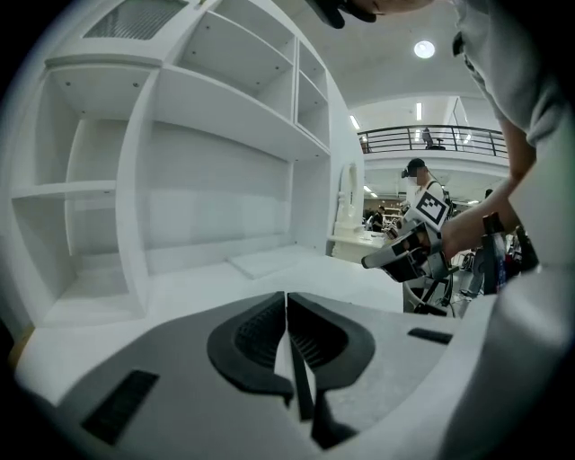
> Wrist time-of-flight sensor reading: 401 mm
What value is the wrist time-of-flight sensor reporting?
The wrist time-of-flight sensor reads 401 mm.
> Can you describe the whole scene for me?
A gripper with black ribbed fingers points toward a white desk with empty shelves above and to the left. On the right, someone's arm reaches in beside a device with a black-and-white square marker. Behind it are other people, and a balcony with a dark railing runs above them.
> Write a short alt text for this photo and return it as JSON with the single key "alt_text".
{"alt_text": "Fisheye view over a gripper facing a white desk with empty shelves, with people in a large indoor space behind"}
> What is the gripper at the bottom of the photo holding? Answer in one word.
Nothing
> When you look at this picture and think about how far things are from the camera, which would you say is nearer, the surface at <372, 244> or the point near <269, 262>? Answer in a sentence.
The nearer one is the point near <269, 262>.
